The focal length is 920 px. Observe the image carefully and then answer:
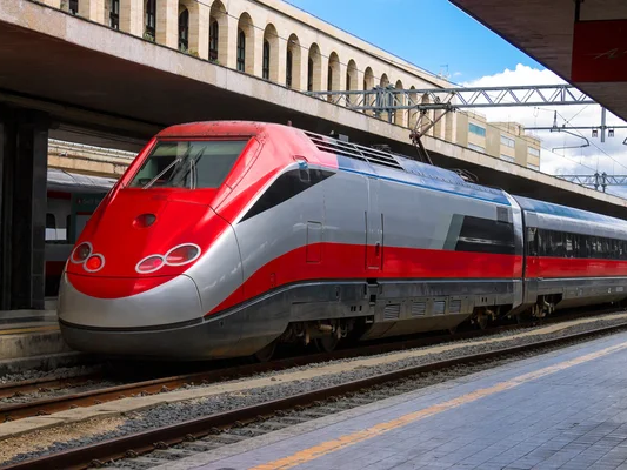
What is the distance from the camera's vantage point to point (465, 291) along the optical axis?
17722mm

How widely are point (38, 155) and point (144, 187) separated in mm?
6934

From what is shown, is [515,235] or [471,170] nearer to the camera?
[515,235]

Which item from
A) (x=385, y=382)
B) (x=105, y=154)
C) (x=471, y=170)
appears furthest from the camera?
(x=105, y=154)

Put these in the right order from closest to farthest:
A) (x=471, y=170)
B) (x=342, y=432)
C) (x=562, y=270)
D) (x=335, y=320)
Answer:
1. (x=342, y=432)
2. (x=335, y=320)
3. (x=562, y=270)
4. (x=471, y=170)

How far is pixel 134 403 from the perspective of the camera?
9.11m

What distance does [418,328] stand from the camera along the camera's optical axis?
16.5 metres

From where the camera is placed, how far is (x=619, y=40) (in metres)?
8.30

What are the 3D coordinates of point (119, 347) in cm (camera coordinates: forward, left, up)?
(1055, 222, -128)

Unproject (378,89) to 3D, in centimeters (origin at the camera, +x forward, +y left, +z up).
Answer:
(3396, -238, 534)

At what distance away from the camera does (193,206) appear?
11178 millimetres

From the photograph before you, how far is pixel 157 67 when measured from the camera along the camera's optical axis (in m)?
14.4

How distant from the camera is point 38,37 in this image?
12720mm

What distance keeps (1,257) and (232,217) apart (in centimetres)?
820

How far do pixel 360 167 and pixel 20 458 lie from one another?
824 centimetres

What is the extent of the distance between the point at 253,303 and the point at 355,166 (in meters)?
3.44

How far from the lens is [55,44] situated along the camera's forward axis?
13.1 m

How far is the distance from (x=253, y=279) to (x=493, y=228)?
918 cm

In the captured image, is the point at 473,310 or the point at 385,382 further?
the point at 473,310

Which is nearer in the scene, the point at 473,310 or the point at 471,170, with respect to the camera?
the point at 473,310

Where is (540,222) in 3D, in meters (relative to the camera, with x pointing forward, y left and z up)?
(22.73, -5.59, 0.30)

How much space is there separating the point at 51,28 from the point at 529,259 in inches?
510

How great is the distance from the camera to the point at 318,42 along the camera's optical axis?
5650cm
